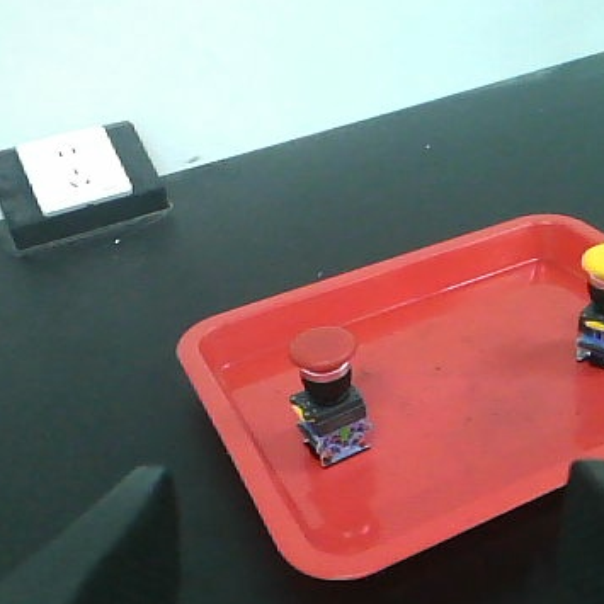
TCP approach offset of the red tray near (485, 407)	36.6 centimetres
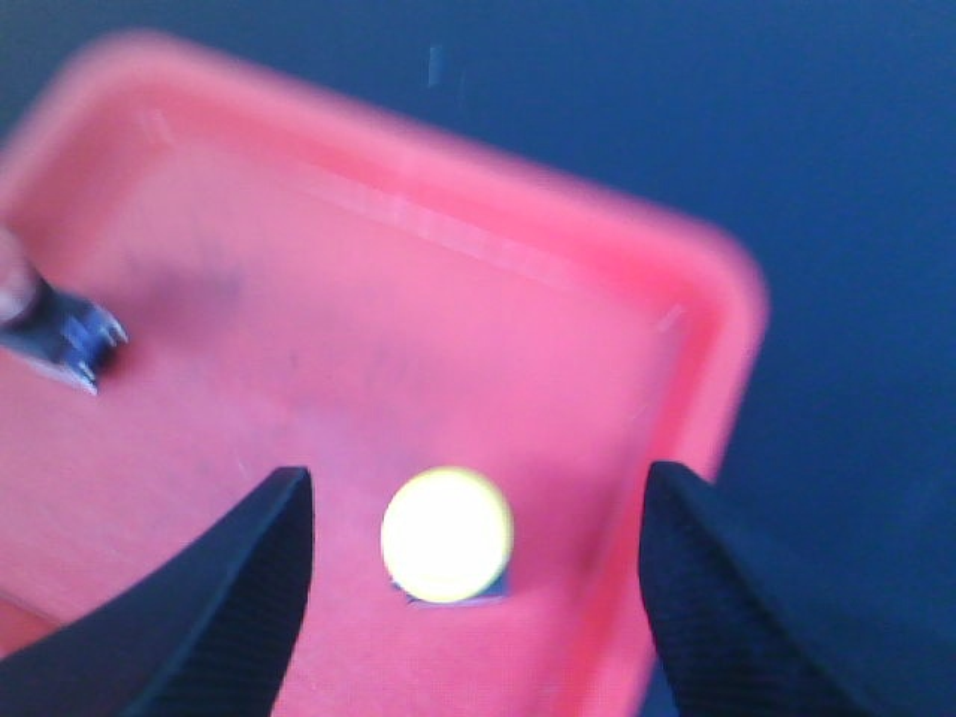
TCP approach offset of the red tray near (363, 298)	22.2 centimetres
